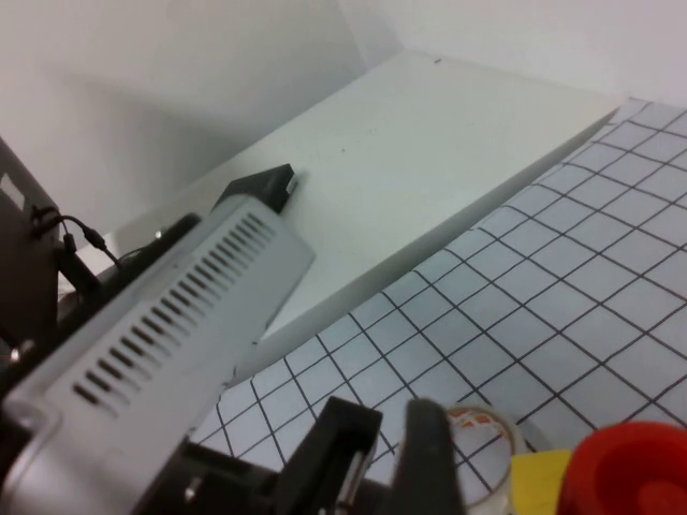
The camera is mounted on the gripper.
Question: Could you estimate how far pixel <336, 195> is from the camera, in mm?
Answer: 895 mm

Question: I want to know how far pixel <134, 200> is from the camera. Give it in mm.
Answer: 1478 mm

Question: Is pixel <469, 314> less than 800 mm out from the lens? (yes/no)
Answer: yes

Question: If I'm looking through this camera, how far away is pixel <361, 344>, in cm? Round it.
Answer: 61 cm

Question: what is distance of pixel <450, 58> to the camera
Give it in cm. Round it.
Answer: 109 cm

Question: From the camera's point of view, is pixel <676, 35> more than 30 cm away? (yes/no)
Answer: yes

